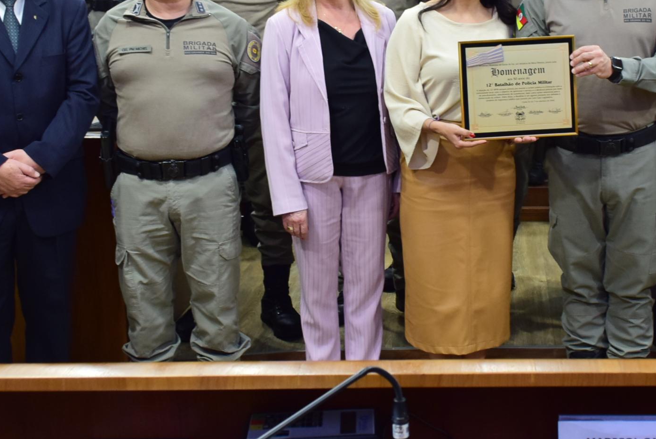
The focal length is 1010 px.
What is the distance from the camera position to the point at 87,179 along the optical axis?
317 cm

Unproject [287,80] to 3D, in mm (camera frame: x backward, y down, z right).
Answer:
(-2746, -379, -107)

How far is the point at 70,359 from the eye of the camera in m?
3.11

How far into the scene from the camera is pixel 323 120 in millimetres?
2731

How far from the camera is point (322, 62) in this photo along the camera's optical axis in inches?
107

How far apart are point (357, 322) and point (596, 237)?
0.72 meters

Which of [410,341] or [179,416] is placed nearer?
[179,416]

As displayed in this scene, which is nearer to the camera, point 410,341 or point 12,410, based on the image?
point 12,410

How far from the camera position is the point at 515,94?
244cm

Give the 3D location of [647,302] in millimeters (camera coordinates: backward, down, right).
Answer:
(-2843, 241, 923)

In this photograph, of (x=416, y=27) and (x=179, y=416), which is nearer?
(x=179, y=416)

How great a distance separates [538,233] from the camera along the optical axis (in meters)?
4.38

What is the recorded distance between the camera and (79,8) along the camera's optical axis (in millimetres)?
2732

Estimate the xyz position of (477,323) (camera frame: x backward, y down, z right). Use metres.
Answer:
(-2.77, 0.29, 0.41)

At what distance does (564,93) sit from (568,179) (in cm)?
39

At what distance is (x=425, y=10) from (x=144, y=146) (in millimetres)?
837

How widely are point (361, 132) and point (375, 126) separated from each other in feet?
0.14

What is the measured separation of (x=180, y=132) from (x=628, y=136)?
1215 millimetres

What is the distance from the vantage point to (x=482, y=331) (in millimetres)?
2770

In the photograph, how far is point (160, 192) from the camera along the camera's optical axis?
2799 millimetres

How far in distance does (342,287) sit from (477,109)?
1.05 meters
